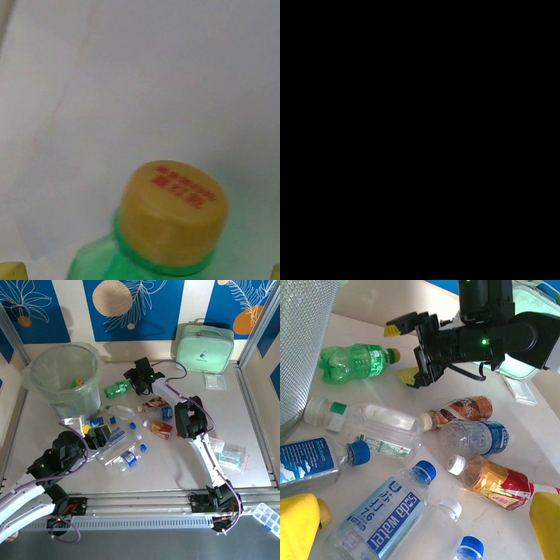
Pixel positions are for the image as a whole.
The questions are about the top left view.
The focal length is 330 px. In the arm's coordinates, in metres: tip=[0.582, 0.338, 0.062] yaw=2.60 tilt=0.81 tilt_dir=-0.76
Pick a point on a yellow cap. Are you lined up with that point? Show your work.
Yellow cap: pixel (171, 213)
Where the gripper would land if lowered vertically: (149, 279)
Error right in the image: about 0.007 m
Error up in the image: about 0.023 m
Image right, in the arm's axes = (cos(yaw), sin(yaw)) = (cos(2.60), sin(2.60)) = (-0.857, 0.516)
Image up, in the arm's axes = (-sin(yaw), cos(yaw)) = (-0.516, -0.857)
Move = error right * image right + error up * image up = 0.007 * (-0.857, 0.516) + 0.023 * (-0.516, -0.857) = (-0.018, -0.016) m
Goal = tip + move = (0.582, 0.338) + (-0.018, -0.016) = (0.564, 0.322) m
Distance to move = sqrt((-0.018)^2 + (-0.016)^2) = 0.024 m
Lined up (within 0.02 m)? 0.024 >= 0.02, so no
